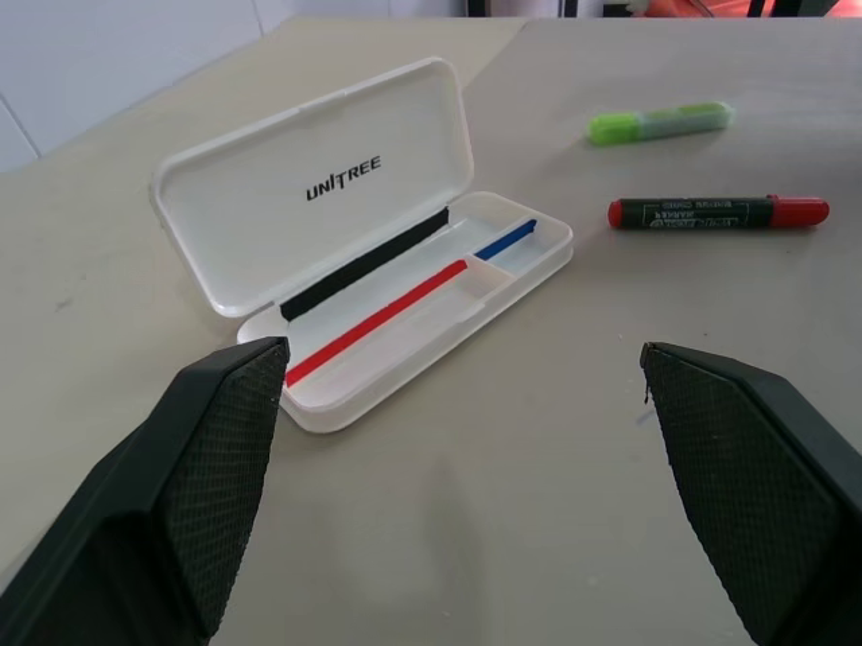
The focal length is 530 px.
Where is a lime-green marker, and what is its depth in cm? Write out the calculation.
Location: (660, 121)
Edges: (587, 132), (731, 116)
Size in the image = sqrt((731 - 587)^2 + (132 - 116)^2) = 145 px
Real size: about 10.8 cm
Depth = focal length * real size / size in the image = 530 * 10.8 / 145 = 39.5 cm
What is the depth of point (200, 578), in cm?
6.5
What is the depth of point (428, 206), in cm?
29.8
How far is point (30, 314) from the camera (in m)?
0.33
